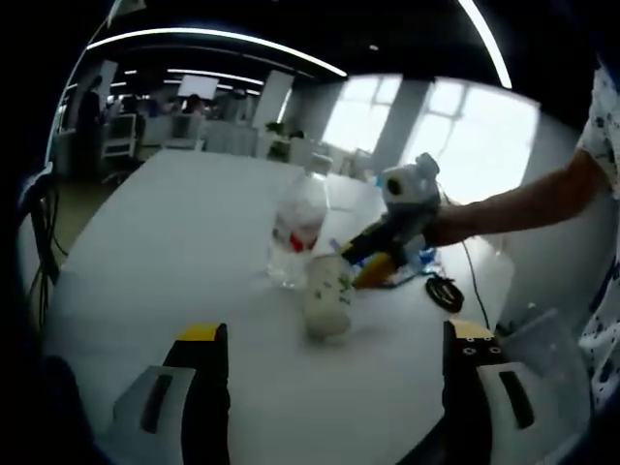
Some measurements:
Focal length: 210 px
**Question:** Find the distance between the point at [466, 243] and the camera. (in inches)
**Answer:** 39.1 inches

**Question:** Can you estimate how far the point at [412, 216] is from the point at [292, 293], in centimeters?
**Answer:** 19.4 centimeters

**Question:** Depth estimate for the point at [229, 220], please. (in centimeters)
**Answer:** 37.9 centimeters

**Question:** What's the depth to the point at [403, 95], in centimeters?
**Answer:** 264.7 centimeters

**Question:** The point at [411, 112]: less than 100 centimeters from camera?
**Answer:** No

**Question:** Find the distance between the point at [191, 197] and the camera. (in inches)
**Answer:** 15.9 inches

